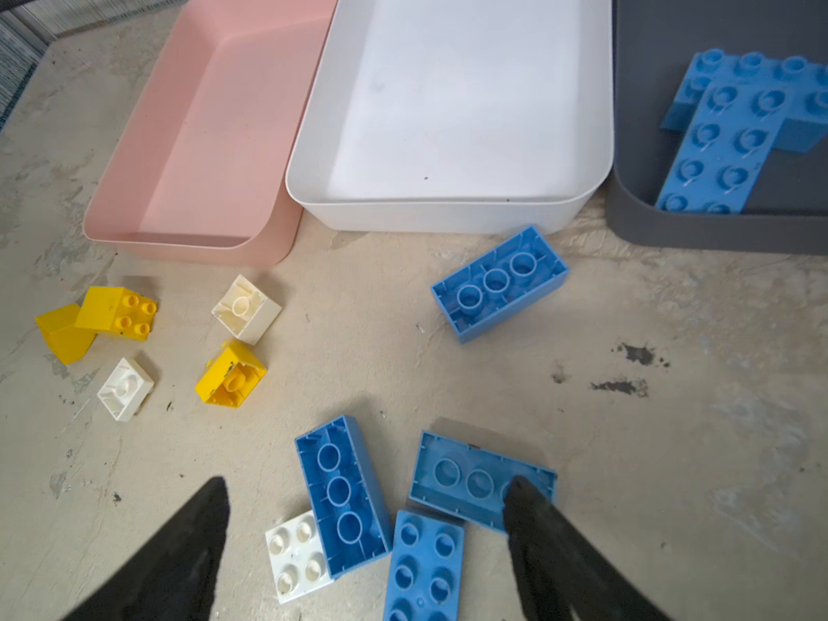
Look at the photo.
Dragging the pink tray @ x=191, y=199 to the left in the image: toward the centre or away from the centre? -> Away from the centre.
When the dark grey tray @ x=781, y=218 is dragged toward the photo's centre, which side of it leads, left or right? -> Left.
